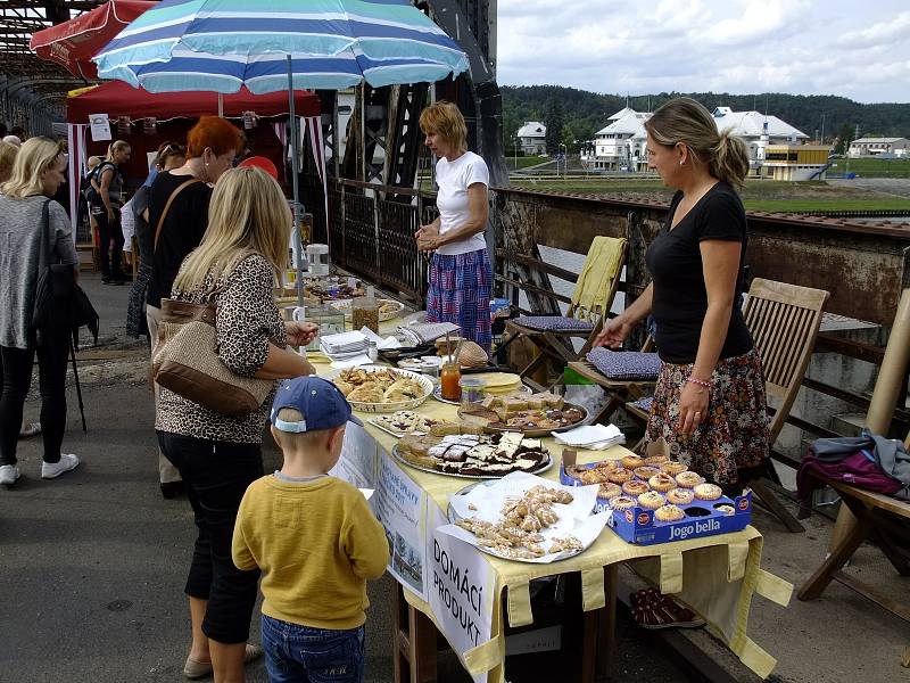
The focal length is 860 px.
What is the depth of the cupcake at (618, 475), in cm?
263.7
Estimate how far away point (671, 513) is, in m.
2.37
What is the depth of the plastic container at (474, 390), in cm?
372.7
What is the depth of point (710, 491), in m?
2.51
